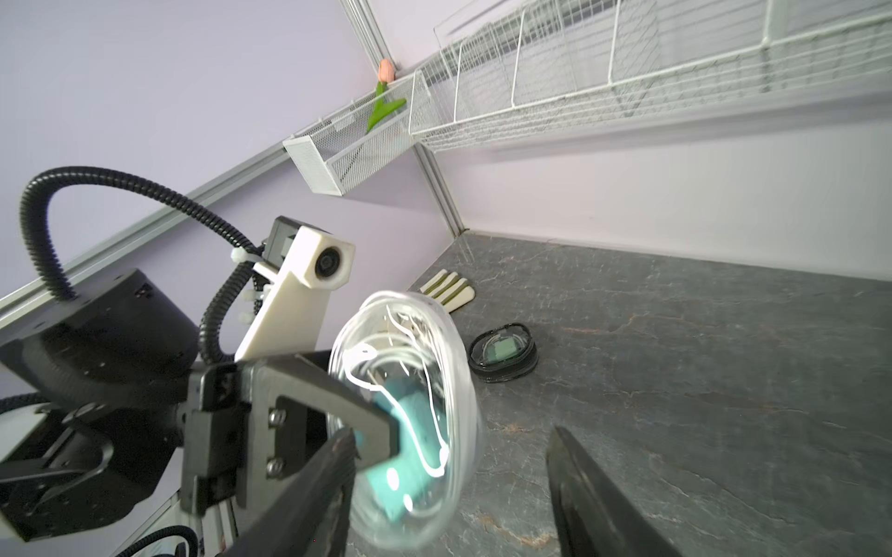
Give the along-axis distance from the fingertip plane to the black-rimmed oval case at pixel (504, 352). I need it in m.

about 0.306 meters

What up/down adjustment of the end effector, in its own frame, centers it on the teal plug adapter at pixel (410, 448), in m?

0.035 meters down

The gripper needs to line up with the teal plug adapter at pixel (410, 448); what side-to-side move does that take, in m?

0.017 meters to the left

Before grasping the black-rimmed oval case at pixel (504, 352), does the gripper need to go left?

no

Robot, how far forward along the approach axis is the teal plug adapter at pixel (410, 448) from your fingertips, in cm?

about 2.5 centimeters

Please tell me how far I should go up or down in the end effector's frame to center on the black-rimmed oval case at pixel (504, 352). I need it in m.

0.222 meters down

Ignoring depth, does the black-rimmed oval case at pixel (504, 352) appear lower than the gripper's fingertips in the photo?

no

